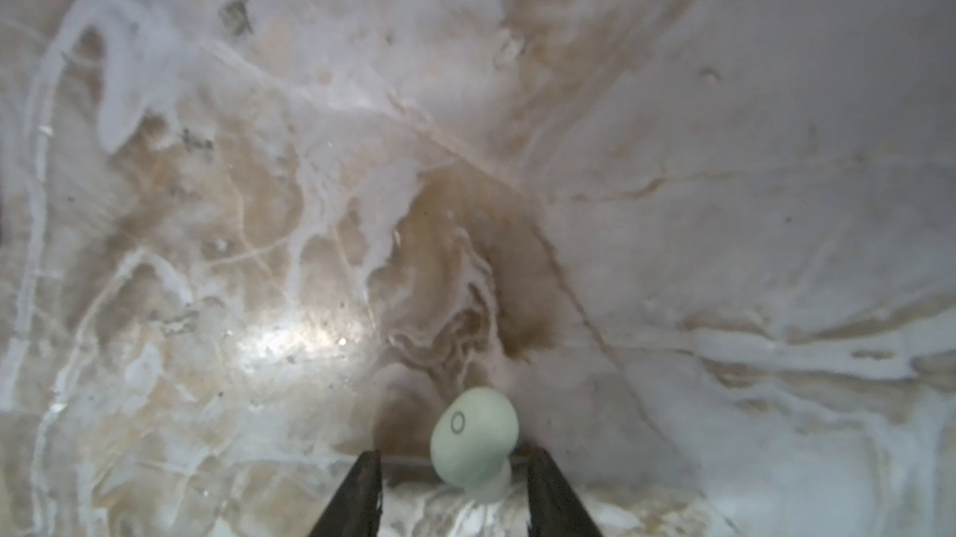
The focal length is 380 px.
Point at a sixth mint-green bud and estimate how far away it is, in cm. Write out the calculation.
Position in the image: (472, 437)
Endpoints: (464, 492), (484, 386)
Size in the image = sqrt((484 - 464)**2 + (492 - 386)**2) = 108 px
Real size ~ 2.6 cm
Depth = focal length * real size / size in the image = 380 * 2.6 / 108 = 9.1 cm
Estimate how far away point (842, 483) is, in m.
0.095
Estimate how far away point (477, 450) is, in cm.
8.8
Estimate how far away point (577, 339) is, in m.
0.087
